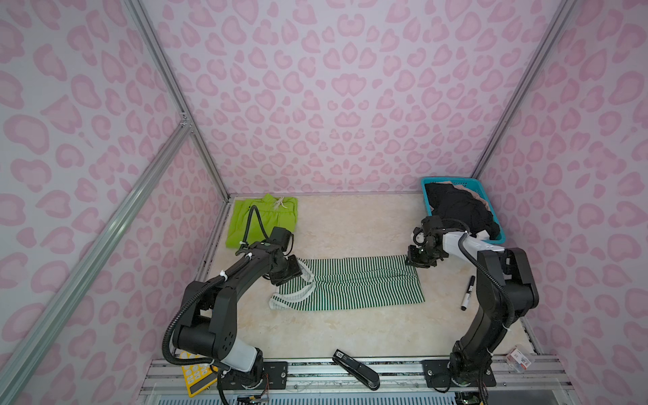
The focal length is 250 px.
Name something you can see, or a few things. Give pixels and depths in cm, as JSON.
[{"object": "teal plastic laundry basket", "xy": [475, 186], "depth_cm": 113.2}, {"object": "small white red box", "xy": [516, 360], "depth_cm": 75.3}, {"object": "black stapler", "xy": [366, 375], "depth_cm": 69.8}, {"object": "aluminium base rail", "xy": [546, 382], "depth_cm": 73.5}, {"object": "pink garment in basket", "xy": [460, 186], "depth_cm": 114.6}, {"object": "black garment in basket", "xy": [481, 220], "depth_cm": 99.3}]
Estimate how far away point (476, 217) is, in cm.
99.6
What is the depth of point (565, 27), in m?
0.726
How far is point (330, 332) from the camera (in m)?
0.830
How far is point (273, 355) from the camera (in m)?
0.796
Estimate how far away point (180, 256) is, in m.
0.937
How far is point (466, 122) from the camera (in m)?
0.986
